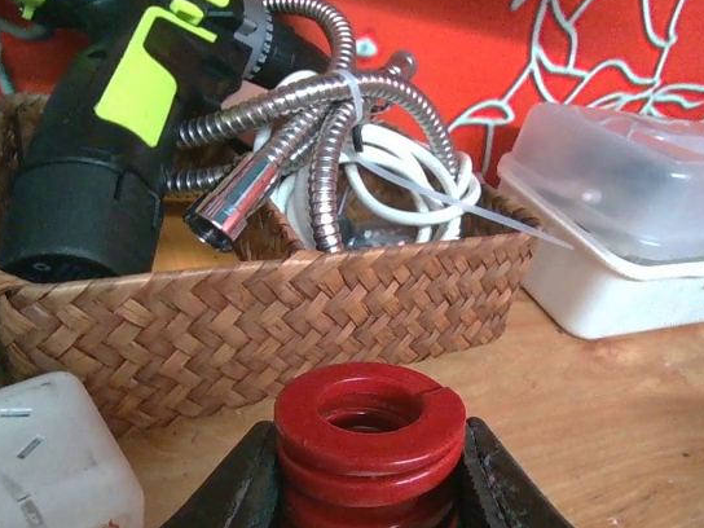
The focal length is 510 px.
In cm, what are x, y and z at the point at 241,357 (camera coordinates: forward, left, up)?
(21.4, 4.7, -4.0)

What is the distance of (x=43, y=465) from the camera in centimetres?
14.2

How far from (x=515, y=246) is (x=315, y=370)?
0.663 ft

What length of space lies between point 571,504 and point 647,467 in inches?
2.61

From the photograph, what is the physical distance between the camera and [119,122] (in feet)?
0.622

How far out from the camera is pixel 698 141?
0.370 metres

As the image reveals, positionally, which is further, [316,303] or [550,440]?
[550,440]

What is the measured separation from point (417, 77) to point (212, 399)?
0.300 metres

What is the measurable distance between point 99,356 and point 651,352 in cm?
37.6

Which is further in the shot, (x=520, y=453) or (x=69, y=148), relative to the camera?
(x=520, y=453)

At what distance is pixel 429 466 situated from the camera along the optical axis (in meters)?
0.070

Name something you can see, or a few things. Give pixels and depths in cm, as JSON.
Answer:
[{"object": "wicker basket", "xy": [267, 312], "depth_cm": 20.7}]

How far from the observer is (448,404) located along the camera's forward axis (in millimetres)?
80

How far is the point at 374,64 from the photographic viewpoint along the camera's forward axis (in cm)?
38.6

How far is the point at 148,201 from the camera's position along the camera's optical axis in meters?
0.190

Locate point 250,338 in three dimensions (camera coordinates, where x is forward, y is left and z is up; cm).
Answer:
(21.1, 4.2, -3.1)

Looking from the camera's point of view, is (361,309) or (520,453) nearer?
(361,309)

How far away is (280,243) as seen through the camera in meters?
0.227
